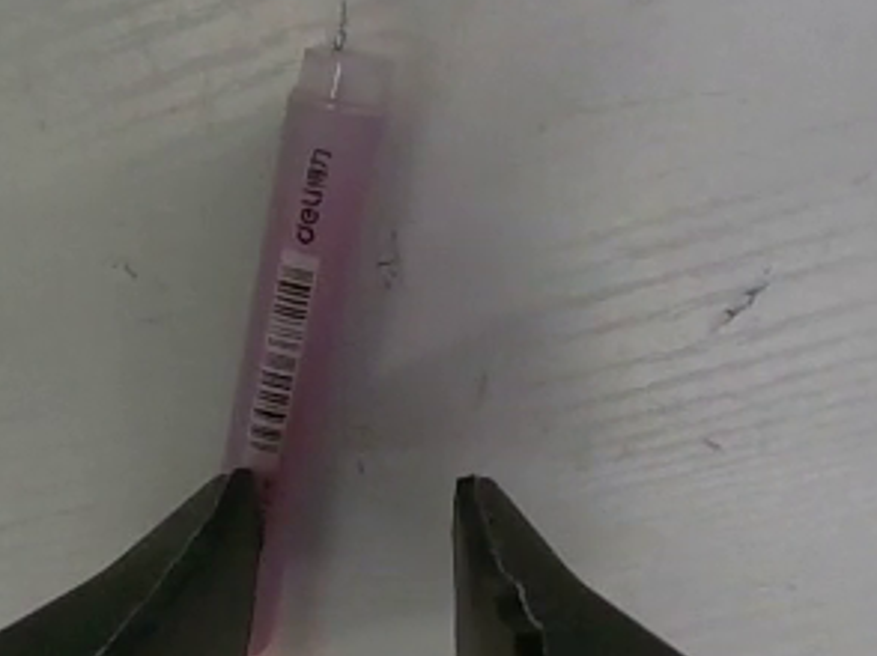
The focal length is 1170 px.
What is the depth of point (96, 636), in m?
0.092
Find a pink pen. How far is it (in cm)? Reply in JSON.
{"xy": [338, 102], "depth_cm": 14.0}
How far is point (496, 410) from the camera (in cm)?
15.5
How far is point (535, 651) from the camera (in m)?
0.089
